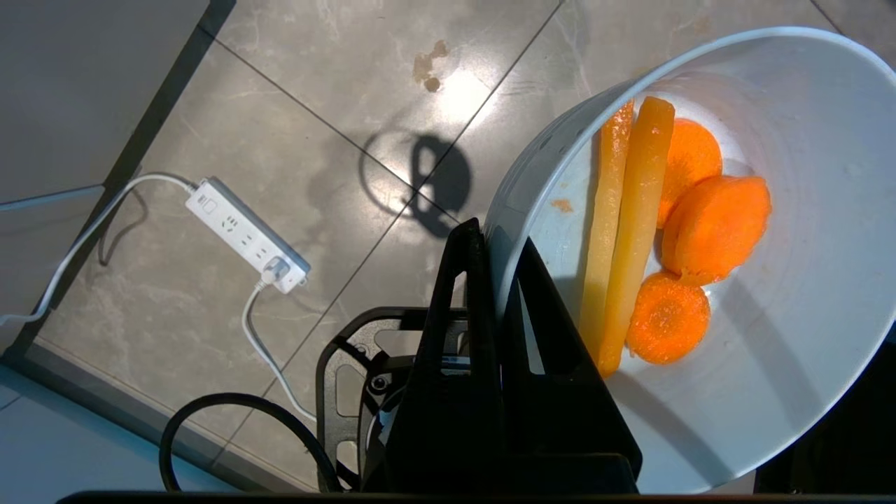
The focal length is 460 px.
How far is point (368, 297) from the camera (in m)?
0.79
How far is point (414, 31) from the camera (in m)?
0.67
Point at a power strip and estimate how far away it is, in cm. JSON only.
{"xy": [215, 205], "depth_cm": 69.9}
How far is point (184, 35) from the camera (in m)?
0.56
